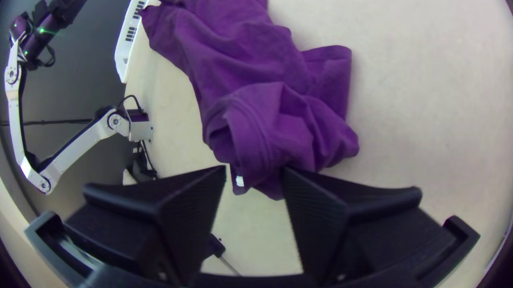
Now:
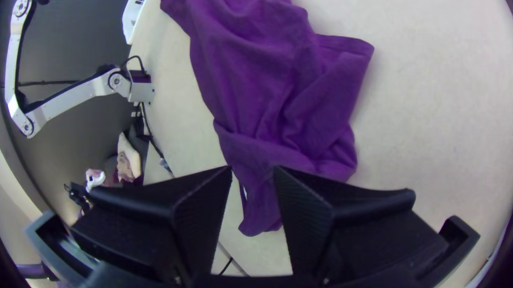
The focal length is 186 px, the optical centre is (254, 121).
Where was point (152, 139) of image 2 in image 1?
[155, 174]
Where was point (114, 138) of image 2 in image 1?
[119, 175]
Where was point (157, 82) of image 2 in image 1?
[154, 120]
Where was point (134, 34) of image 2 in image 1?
[127, 73]
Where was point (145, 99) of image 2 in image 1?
[145, 137]
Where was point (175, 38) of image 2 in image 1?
[167, 75]
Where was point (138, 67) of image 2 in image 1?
[135, 106]
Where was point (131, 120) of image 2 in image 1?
[133, 156]
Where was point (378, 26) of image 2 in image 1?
[354, 39]
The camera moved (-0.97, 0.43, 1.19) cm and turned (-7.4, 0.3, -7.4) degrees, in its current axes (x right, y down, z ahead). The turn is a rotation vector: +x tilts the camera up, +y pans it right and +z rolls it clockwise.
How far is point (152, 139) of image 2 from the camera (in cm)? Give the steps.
Match in image 1: (155, 174)
Lens distortion: too large to triangulate
Estimated depth ≈ 42.1 cm
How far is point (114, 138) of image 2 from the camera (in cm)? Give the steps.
Match in image 1: (119, 175)
Lens distortion: too large to triangulate
Estimated depth ≈ 195.6 cm
